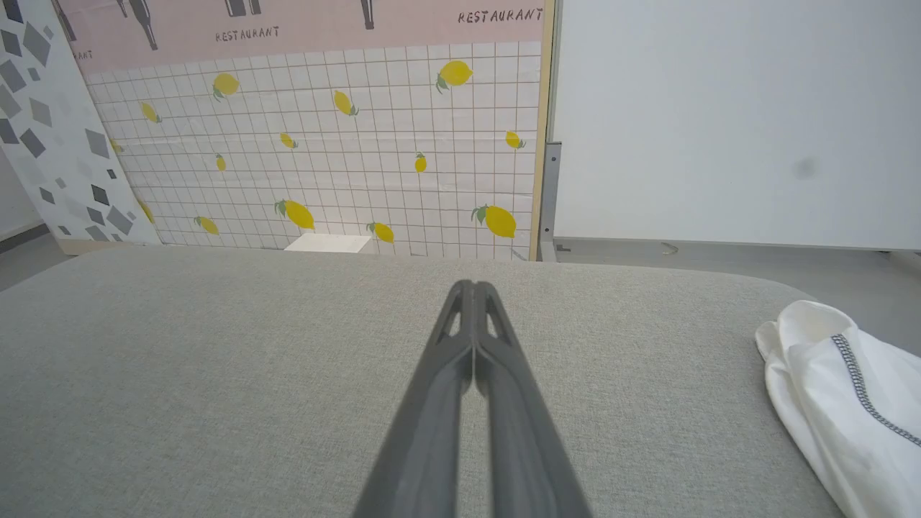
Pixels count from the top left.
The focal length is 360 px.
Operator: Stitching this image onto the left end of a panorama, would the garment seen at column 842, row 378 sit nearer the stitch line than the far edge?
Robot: yes
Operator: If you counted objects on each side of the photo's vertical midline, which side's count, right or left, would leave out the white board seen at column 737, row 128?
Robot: left
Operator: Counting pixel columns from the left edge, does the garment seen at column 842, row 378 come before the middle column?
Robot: no
